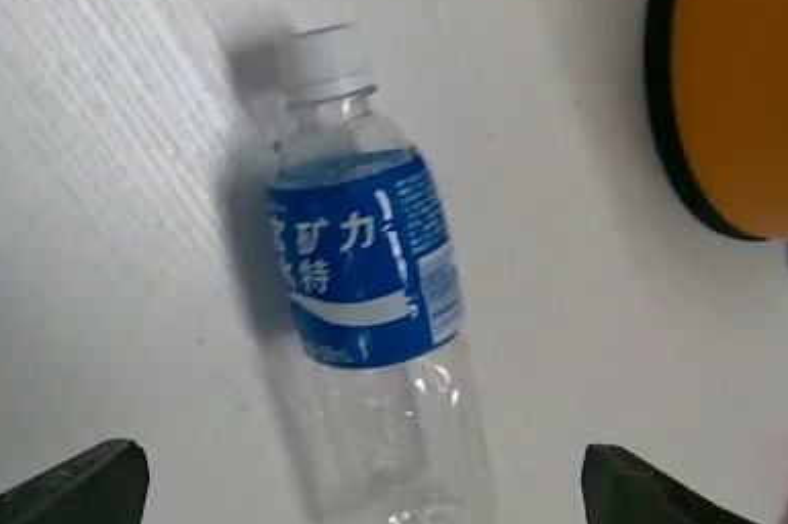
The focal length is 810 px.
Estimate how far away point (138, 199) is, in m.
0.285
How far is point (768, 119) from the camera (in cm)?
35.5
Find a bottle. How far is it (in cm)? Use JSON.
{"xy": [357, 220], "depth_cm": 26.9}
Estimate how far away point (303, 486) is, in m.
0.357
